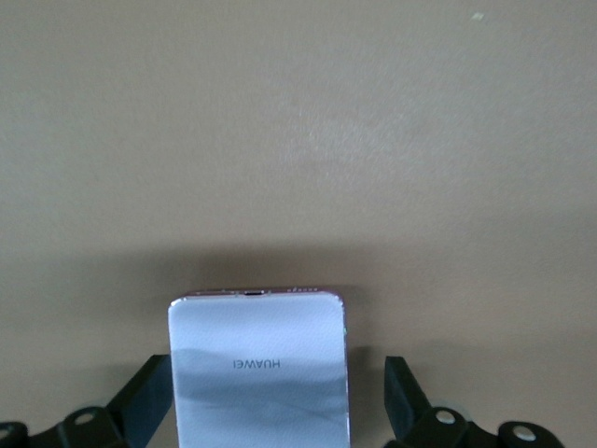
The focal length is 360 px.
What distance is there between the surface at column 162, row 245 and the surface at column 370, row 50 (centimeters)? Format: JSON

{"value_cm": 12.5}

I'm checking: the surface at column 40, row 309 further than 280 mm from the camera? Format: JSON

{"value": false}

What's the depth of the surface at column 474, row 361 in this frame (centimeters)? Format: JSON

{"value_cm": 16.5}

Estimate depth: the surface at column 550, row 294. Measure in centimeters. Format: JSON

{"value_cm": 16.3}

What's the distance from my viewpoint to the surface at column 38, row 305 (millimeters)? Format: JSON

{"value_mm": 162}

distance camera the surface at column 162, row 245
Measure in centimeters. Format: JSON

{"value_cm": 16.1}

